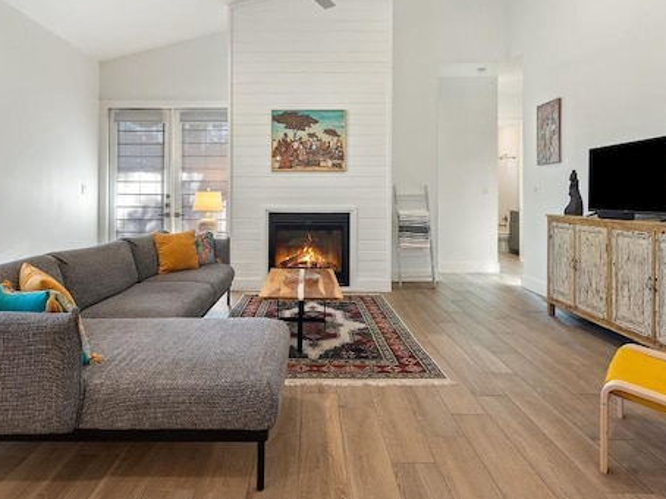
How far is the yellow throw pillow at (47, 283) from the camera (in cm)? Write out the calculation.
Opposite edges: (19, 275), (76, 304)
Actual size ≈ 31.2 cm
Size in the image = sqrt((76 - 19)^2 + (304 - 275)^2) = 64 px
Focal length ≈ 460 px
Distance from the camera = focal length * actual size / size in the image = 460 * 31.2 / 64 = 224.2 cm
